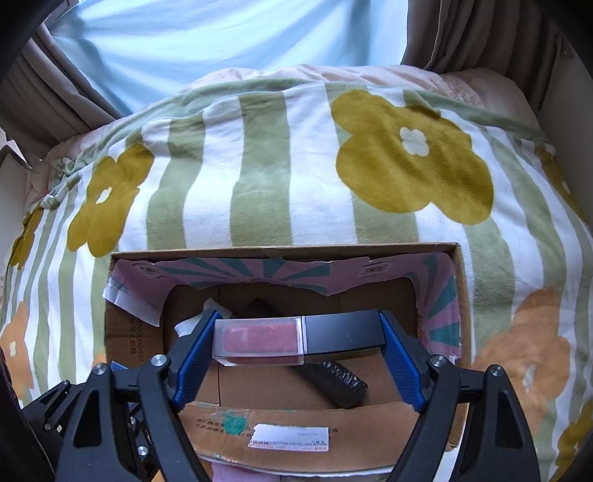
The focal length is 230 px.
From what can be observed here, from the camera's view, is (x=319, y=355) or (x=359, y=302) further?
(x=359, y=302)

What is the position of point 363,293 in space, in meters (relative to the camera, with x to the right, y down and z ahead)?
(0.072, 0.047, 0.225)

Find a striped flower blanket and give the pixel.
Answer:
(259, 167)

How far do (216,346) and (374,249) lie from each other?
0.11 m

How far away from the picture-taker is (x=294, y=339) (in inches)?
3.68

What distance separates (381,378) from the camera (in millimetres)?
195

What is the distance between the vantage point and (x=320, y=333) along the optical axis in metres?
0.10

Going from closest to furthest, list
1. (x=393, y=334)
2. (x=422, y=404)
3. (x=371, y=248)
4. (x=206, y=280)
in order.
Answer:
(x=422, y=404)
(x=393, y=334)
(x=371, y=248)
(x=206, y=280)

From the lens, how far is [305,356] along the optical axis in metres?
0.09

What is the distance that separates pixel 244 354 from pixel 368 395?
174mm

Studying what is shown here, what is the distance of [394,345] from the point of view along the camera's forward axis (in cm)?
8.3

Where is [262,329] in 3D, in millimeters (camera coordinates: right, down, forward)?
(-14, 36, 96)

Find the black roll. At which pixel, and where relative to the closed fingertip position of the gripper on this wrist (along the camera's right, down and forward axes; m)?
(333, 382), offset (0.036, 0.088, 0.055)

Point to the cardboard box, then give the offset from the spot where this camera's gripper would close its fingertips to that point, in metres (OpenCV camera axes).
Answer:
[133,333], offset (-0.164, 0.050, 0.048)

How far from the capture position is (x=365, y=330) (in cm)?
9.6

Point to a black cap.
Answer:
(344,332)

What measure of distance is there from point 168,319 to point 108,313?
3.45 inches

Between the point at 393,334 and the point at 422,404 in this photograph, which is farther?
the point at 393,334

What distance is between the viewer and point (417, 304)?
0.681ft

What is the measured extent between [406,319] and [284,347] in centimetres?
17.1

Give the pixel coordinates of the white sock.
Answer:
(189, 324)

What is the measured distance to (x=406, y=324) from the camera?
0.21 metres
